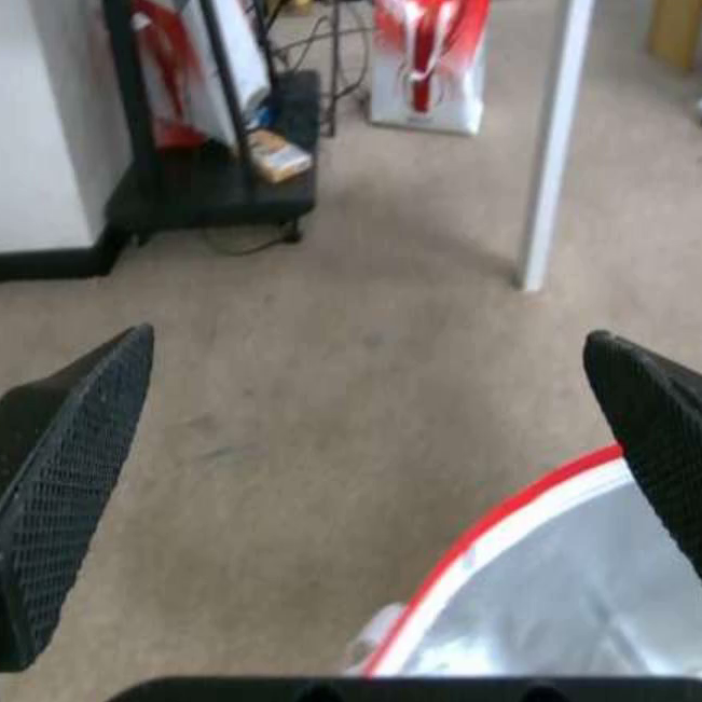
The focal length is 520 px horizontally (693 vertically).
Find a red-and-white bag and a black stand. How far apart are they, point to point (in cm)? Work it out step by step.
Red-and-white bag: pixel (429, 0), depth ≈ 123.1 cm
Black stand: pixel (207, 186), depth ≈ 104.6 cm
Gap across the image ≈ 60.9 cm
Depth gap = 123.1 − 104.6 = 18.5 cm
Total distance = √(gap across the image² + depth gap²) = √(60.9² + 18.5²) = 63.6 cm
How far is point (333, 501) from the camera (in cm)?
62.7
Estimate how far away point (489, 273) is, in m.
0.93
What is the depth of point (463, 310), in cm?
86.7
